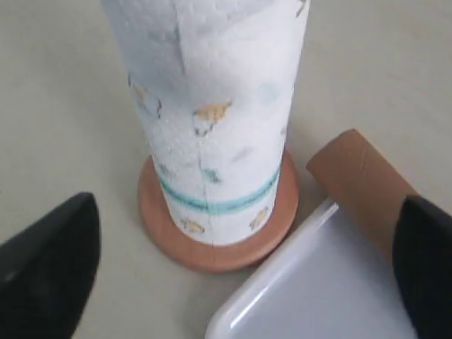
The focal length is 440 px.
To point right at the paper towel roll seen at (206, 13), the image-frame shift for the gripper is up.
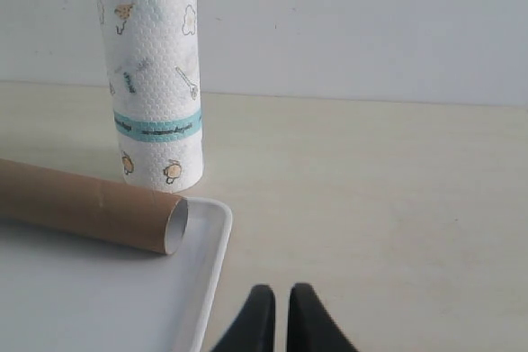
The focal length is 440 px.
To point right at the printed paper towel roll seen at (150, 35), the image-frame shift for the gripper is up.
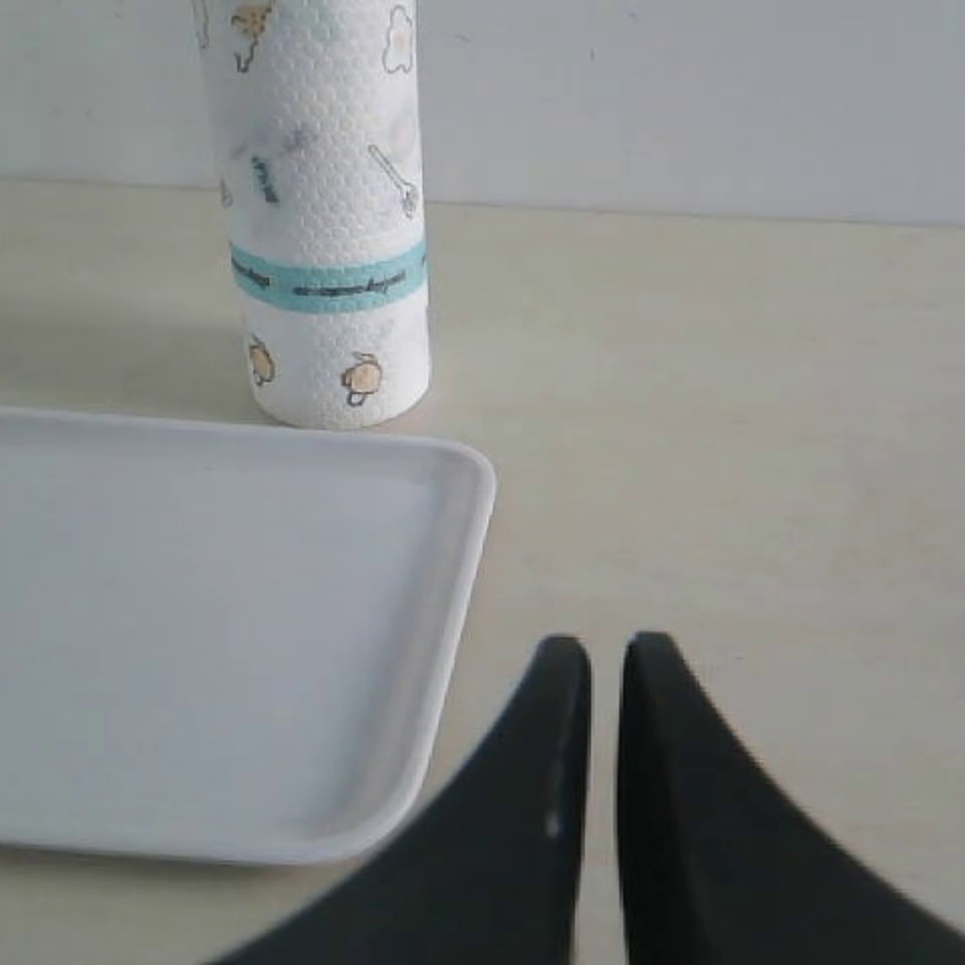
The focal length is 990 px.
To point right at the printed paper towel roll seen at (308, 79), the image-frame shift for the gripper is up.
